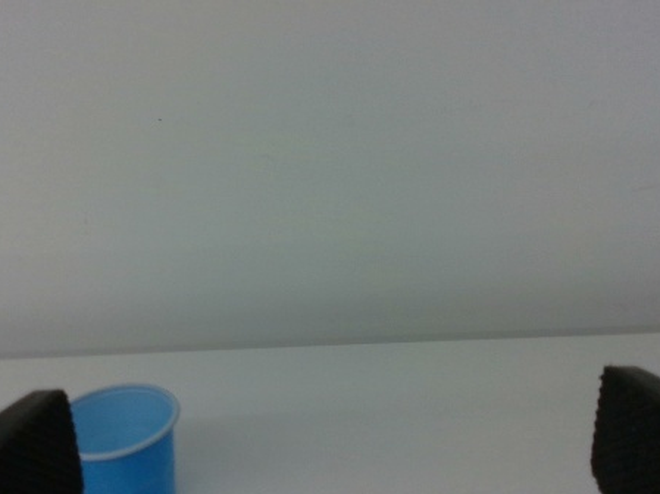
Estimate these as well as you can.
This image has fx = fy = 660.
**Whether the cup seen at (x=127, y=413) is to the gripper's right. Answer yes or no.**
no

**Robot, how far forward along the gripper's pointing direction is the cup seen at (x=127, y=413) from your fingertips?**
around 23.6 cm

